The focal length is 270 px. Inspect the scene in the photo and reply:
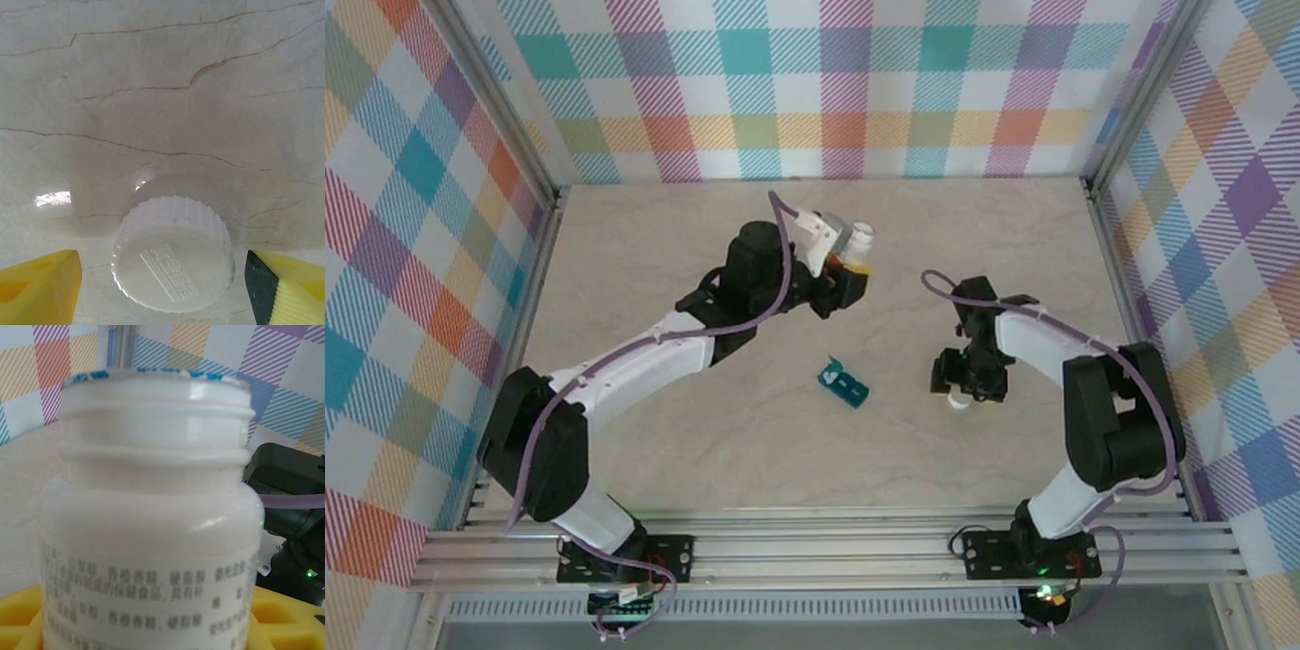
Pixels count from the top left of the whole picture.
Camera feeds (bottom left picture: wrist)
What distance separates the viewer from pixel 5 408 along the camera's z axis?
1.563 ft

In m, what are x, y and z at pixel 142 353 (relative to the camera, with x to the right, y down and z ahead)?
(-0.053, -0.342, 0.673)

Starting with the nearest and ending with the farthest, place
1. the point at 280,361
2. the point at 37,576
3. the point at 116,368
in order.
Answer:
the point at 37,576, the point at 280,361, the point at 116,368

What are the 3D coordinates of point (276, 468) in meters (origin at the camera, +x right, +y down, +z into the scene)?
(0.085, -0.014, 0.208)

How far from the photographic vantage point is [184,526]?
4.6 centimetres

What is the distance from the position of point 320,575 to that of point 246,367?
468 millimetres

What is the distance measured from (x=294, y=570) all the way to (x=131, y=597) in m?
0.25

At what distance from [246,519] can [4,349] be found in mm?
526

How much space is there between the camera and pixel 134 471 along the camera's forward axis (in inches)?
1.83

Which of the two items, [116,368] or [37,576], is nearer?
[37,576]

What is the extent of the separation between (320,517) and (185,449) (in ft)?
0.71

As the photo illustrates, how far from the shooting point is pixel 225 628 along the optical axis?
53mm

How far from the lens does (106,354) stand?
65.2 cm

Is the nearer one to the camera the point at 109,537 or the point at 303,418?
the point at 109,537

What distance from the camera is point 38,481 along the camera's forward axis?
17.68 inches

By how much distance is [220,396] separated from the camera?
0.165 ft

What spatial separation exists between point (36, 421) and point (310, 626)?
606mm

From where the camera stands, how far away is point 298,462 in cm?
21.3

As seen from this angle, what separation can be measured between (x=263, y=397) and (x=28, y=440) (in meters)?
0.50

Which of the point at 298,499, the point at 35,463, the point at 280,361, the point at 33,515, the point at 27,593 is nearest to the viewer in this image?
the point at 27,593

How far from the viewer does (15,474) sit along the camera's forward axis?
0.45m

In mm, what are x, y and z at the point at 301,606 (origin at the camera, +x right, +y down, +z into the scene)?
(35, 30, 70)
